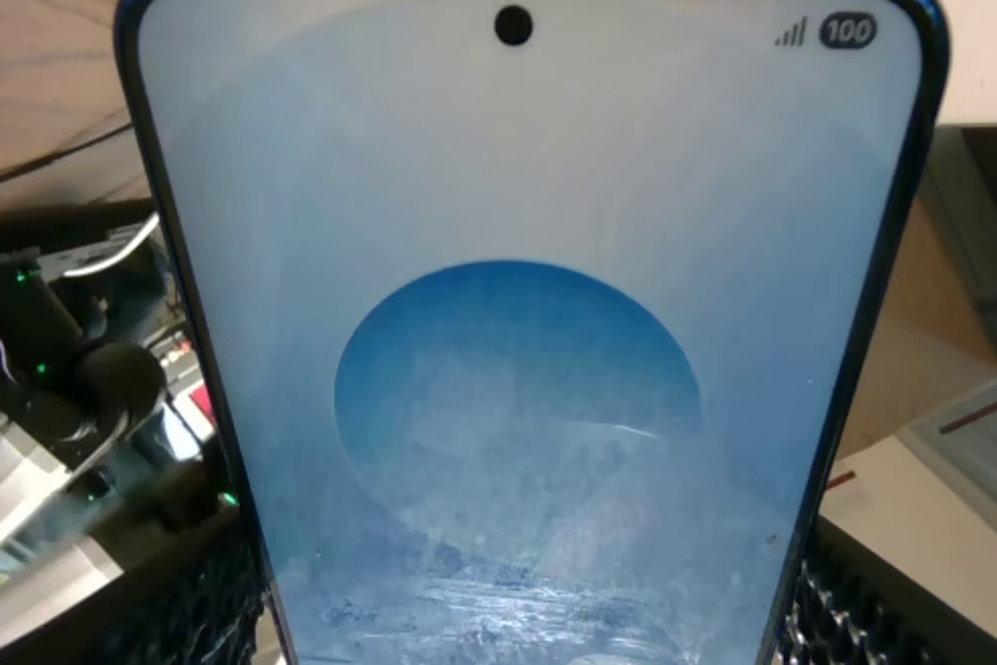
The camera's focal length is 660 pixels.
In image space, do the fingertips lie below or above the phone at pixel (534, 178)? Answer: The fingertips appear below the phone at pixel (534, 178) in the photo.
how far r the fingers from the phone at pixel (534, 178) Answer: It's 56 millimetres.
